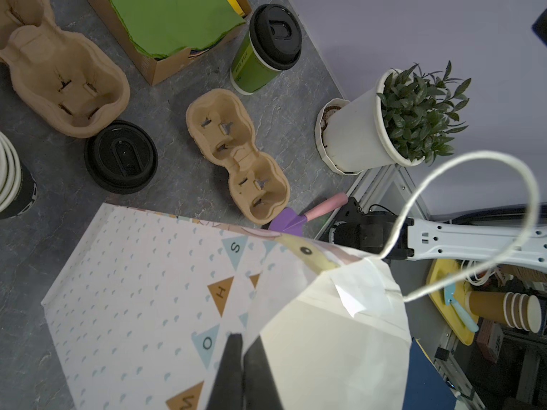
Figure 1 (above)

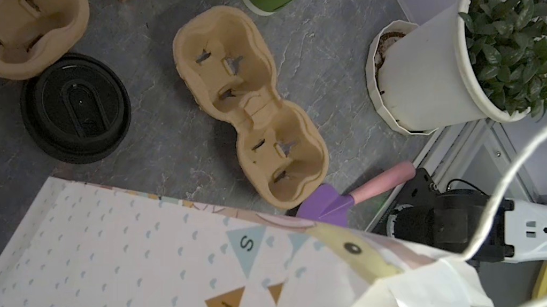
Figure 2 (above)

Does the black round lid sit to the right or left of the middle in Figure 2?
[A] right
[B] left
[B] left
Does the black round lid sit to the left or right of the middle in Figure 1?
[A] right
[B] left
[B] left
